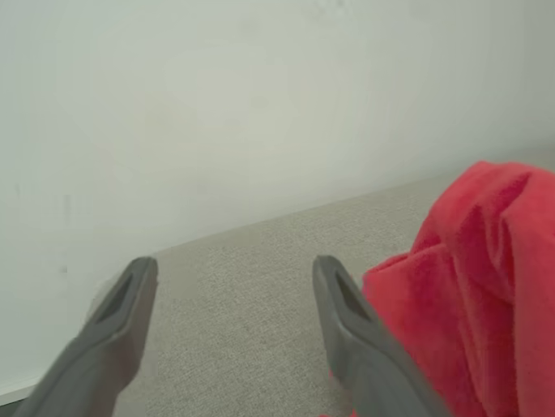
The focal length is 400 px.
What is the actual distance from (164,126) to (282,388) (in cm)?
35.4

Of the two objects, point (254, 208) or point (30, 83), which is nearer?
point (30, 83)

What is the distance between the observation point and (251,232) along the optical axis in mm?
363

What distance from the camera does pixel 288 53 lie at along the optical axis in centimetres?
49.0

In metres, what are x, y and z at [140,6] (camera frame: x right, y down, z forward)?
(-0.140, -0.206, 0.413)

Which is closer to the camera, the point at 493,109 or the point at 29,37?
the point at 29,37

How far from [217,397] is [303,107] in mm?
398

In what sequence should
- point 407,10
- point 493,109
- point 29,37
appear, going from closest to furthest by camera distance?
point 29,37 < point 407,10 < point 493,109

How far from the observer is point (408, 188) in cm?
41.8

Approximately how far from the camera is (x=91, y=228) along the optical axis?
1.614 feet

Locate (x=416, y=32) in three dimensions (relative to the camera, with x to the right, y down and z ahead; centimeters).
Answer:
(17.4, -22.1, 53.5)

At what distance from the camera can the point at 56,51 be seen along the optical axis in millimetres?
401

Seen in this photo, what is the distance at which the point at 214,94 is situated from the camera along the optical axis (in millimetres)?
479

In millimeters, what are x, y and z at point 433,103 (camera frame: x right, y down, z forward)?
(221, -148, 594)

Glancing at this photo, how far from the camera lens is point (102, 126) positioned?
447mm

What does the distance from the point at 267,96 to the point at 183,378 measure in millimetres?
367

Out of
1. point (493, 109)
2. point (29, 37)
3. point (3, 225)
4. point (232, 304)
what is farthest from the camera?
point (493, 109)

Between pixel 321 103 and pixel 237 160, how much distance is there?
13.1 centimetres

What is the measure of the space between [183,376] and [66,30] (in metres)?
0.362

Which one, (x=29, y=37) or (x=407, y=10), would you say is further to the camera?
(x=407, y=10)

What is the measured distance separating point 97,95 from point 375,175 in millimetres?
399

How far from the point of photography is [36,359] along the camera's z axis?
21.36 inches

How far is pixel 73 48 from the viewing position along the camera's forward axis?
0.406 meters
